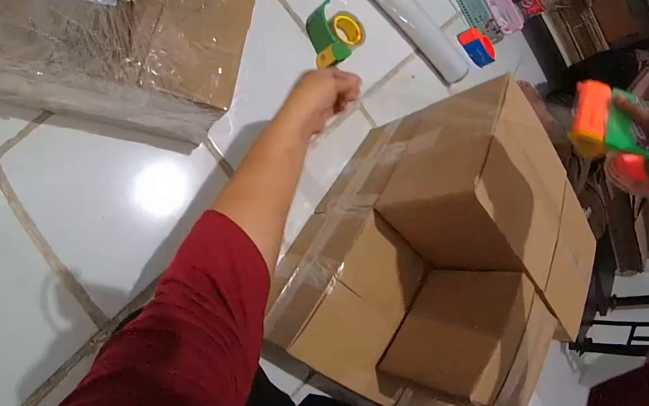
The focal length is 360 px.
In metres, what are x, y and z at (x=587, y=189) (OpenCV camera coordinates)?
(0.861, -0.014, 0.929)

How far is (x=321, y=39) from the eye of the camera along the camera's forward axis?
0.65 metres

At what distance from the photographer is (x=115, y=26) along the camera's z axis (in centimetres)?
25.1

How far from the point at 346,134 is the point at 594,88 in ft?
1.60

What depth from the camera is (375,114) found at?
0.73m

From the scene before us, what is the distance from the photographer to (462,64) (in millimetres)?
868

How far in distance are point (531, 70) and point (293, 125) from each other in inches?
50.49

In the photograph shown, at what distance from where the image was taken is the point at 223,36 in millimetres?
368

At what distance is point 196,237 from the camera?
0.985 feet

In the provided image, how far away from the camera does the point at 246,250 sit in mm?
304

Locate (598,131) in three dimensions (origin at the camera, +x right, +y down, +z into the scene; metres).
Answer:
(0.244, -0.054, 0.241)

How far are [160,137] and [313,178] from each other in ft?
0.94

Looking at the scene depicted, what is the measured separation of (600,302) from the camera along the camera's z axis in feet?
4.31

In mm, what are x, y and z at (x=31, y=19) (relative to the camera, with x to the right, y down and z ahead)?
(-288, -167, 221)

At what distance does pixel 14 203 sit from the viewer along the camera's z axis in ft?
1.18
